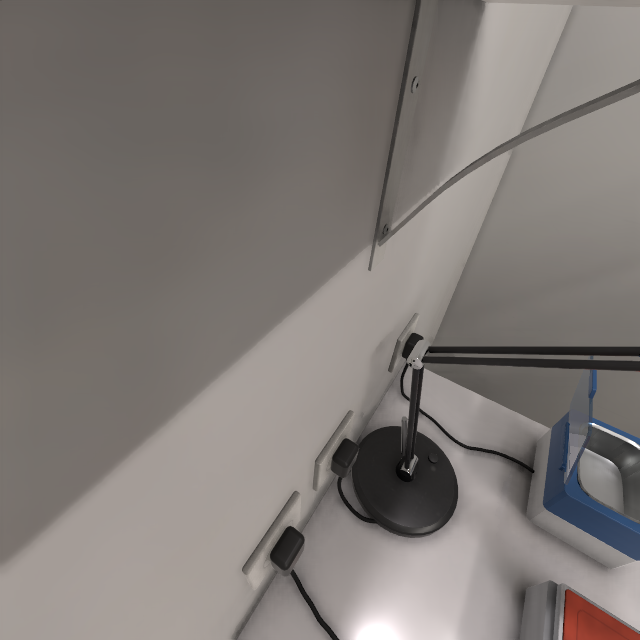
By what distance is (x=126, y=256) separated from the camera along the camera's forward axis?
0.274ft

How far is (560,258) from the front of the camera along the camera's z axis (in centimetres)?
99.0

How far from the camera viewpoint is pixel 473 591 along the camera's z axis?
426 millimetres

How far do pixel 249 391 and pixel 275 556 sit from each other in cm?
24.8

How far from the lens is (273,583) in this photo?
42.2 cm

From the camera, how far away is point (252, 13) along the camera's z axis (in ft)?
0.28

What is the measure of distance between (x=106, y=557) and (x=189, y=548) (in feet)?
0.24

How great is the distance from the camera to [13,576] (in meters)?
0.09

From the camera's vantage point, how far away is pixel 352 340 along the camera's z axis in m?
0.30

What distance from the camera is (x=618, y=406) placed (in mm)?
1140

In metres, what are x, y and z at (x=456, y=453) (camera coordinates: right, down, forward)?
(0.239, 0.233, 0.565)

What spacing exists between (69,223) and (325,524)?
20.49 inches

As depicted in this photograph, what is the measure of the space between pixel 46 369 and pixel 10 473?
1.14 inches

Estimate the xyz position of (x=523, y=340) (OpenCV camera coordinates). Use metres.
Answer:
(0.757, 0.076, 1.200)

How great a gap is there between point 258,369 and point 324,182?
0.320ft

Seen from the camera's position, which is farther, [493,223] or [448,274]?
[493,223]

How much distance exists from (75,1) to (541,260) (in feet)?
4.02

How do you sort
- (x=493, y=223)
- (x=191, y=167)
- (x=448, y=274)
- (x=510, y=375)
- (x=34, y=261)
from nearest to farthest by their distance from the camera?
(x=34, y=261) → (x=191, y=167) → (x=448, y=274) → (x=493, y=223) → (x=510, y=375)

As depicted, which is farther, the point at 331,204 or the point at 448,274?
the point at 448,274

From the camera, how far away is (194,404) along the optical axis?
0.13 m

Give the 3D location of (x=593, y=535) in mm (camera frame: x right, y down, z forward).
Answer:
(365, 288, 431)

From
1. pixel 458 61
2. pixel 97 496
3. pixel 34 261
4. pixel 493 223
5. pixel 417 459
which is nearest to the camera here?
pixel 34 261

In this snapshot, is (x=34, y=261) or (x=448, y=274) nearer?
(x=34, y=261)
